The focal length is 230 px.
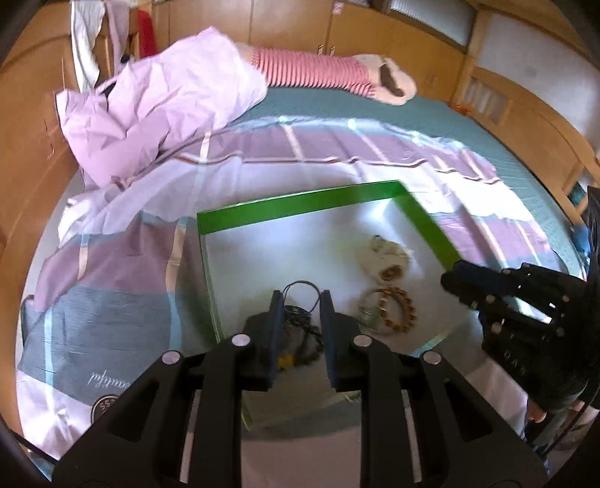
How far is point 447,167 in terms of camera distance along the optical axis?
0.50 m

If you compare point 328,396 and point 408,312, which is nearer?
point 328,396

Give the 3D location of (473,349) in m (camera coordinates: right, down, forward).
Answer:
(0.236, 0.150, 0.222)

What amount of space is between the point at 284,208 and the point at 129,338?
240 millimetres

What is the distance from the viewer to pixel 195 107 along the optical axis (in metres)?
0.41

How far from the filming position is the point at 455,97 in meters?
1.14

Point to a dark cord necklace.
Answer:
[300,319]

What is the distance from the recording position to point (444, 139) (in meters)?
0.60

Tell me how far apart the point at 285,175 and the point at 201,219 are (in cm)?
20.4

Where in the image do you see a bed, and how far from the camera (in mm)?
(468, 127), 925 mm

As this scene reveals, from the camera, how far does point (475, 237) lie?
342 mm

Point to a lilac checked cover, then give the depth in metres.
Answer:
[124, 258], 0.237 metres

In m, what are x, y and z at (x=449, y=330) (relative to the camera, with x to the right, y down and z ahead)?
(0.196, 0.119, 0.240)

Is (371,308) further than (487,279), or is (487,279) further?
(371,308)

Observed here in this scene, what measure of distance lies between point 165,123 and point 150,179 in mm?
139

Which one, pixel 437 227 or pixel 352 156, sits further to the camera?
pixel 352 156

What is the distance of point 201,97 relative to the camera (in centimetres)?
41.3

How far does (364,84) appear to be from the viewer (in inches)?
31.42

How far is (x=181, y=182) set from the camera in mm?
348

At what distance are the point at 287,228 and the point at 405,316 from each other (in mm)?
185
